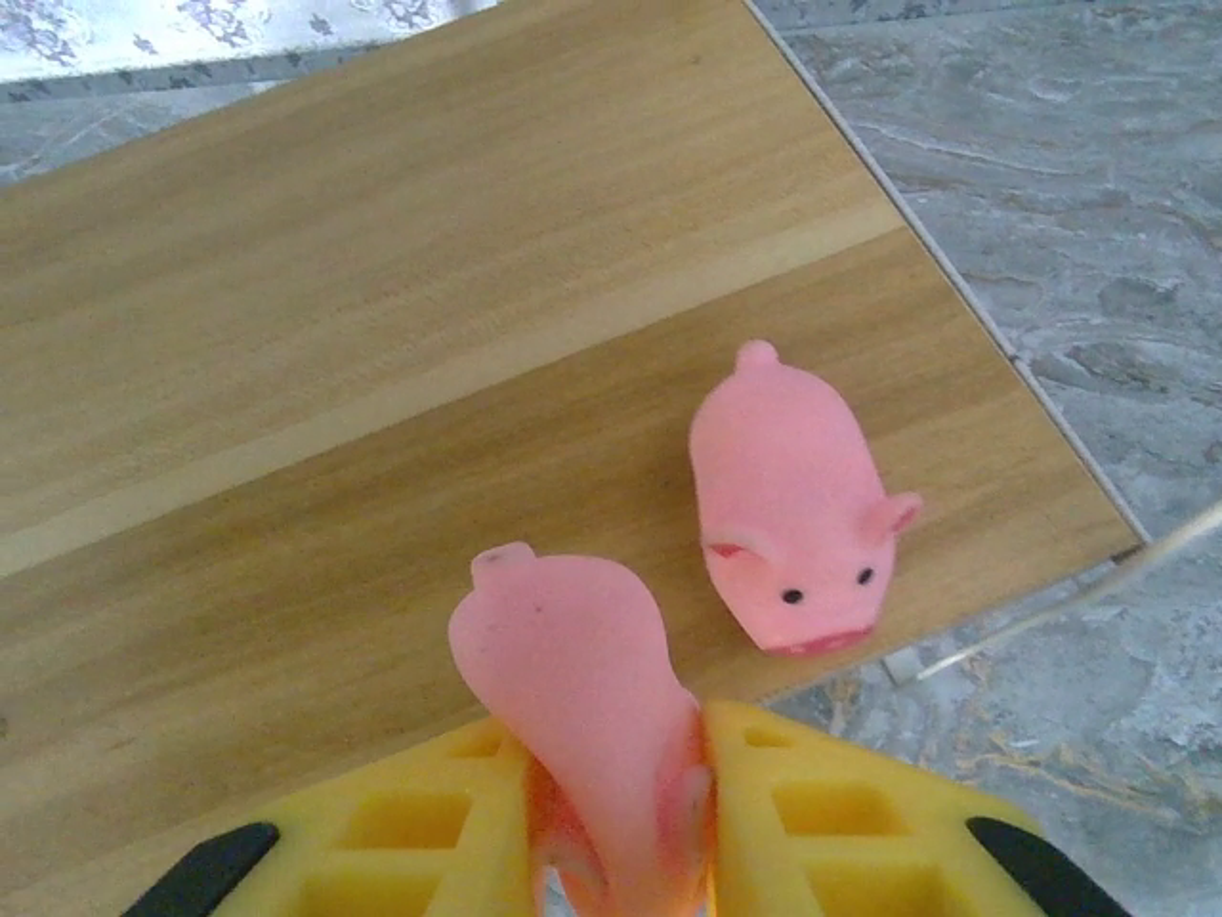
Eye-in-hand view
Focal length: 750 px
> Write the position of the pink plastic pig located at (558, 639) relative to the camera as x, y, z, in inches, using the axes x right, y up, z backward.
(-0.2, -0.7, -3.0)
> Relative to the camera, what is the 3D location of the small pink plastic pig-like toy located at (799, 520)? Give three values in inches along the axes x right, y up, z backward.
(1.1, -0.4, -4.4)
